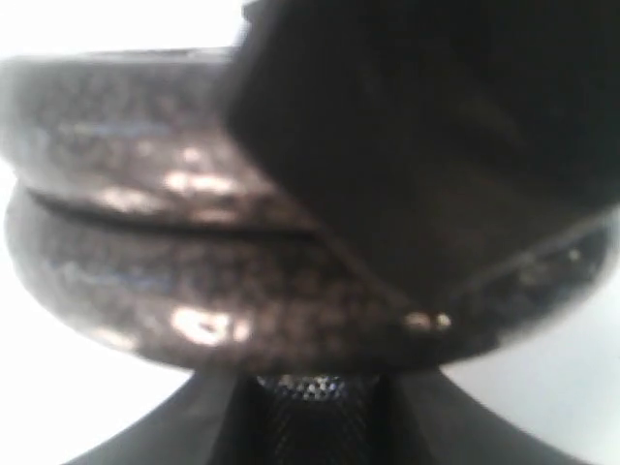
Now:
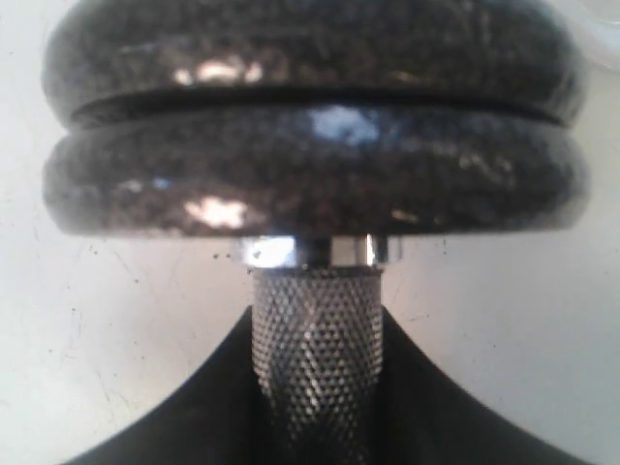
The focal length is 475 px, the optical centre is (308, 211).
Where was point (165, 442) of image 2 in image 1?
on the gripper
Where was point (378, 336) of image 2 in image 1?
on the gripper
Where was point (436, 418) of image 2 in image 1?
on the gripper
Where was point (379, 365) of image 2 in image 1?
on the gripper
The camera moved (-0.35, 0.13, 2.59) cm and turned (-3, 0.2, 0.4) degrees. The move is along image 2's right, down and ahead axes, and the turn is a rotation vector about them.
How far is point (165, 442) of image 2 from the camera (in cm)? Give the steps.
Match in image 1: it moves with the camera, so can't triangulate
Depth by eye ≈ 6.3 cm
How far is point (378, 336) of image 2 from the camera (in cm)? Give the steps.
Match in image 1: it moves with the camera, so can't triangulate
Depth by eye ≈ 8.1 cm
